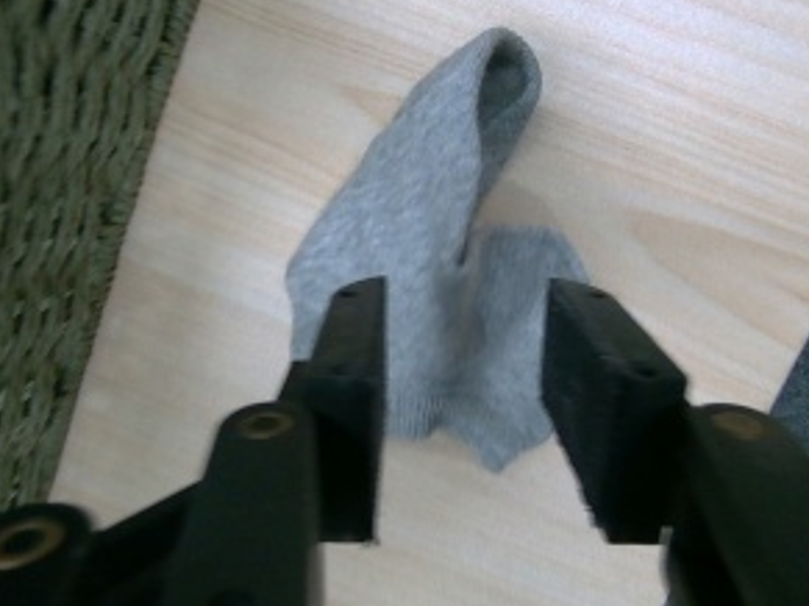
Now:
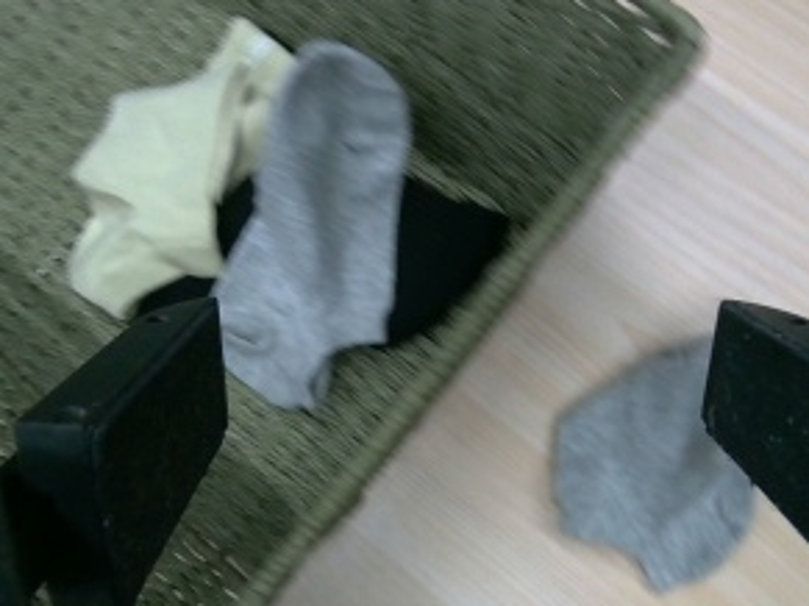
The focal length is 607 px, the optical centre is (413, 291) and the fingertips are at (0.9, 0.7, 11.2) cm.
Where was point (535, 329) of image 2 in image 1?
[220, 143]
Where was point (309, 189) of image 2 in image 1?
out of view
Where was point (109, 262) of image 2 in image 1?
out of view
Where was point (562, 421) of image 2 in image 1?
[293, 269]
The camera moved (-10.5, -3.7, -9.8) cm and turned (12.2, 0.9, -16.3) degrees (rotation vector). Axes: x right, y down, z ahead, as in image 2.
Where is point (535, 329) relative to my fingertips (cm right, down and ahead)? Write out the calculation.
In image 1: (220, 143)
Lens distortion: small
Corrected for the turn = (220, 143) rotated by (-12.2, -0.9, 16.3) degrees = (247, 226)
Parallax in x = 247 - 535 = -288 px
Pixels from centre = 247 - 413 = -166 px
Depth = (focal length × move right - pixels from centre × move ahead) / parallax = (607 × (-10.5) - (-166) × (-9.8)) / (-288) = (-6373.5 - 1626.8) / (-288) = -8000.3 / (-288) = 27.8 cm
Right of the camera = (x - centre x) × depth / focal length = (535 - 413) × 27.8 / 607 = 5.6 cm
Down from the camera = (y - centre y) × depth / focal length = (329 - 291) × 27.8 / 607 = 1.7 cm
Offset = (right, down, depth) - fingertips = (5.6, 1.7, 27.8) - (0.9, 0.7, 11.2) = (4.7, 1.0, 16.6) cm
Would closing now pinch that exact spot? no
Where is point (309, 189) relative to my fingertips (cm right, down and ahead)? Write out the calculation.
In image 1: out of view, so can't triangulate
Depth by eye ≈ 22.5 cm
Right of the camera = (x - centre x) × depth / focal length = (309 - 413) × 22.5 / 607 = -3.9 cm
Down from the camera = (y - centre y) × depth / focal length = (189 - 291) × 22.5 / 607 = -3.8 cm
Offset = (right, down, depth) - fingertips = (-3.9, -3.8, 22.5) - (0.9, 0.7, 11.2) = (-4.8, -4.5, 11.3) cm
Would closing now pinch that exact spot? no
